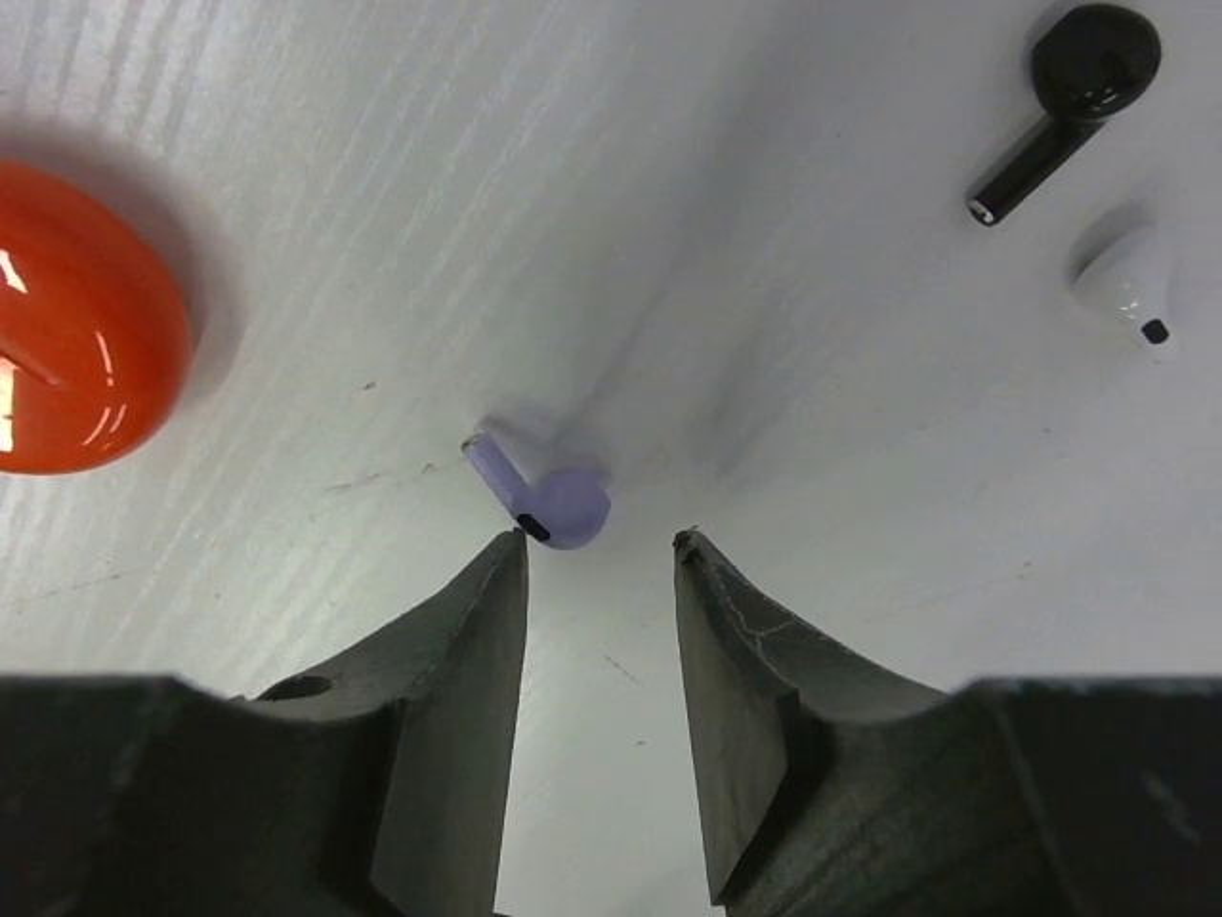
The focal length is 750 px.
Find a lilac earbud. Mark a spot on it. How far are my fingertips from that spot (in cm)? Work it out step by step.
Where the fingertips would meet: at (601, 545), depth ≈ 14.9 cm
Lilac earbud: at (562, 511), depth ≈ 14.9 cm
Ahead = object depth − fingertip depth = 14.9 − 14.9 = 0.0 cm
Right of the fingertips ≈ -0.8 cm
Down from the fingertips ≈ -0.7 cm
Distance = √(ahead² + right² + down²) = √(0.0² + (-0.8)² + (-0.7)²) = 1.1 cm
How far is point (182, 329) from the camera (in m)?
0.117
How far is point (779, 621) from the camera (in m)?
0.097
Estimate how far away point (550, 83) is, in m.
0.109
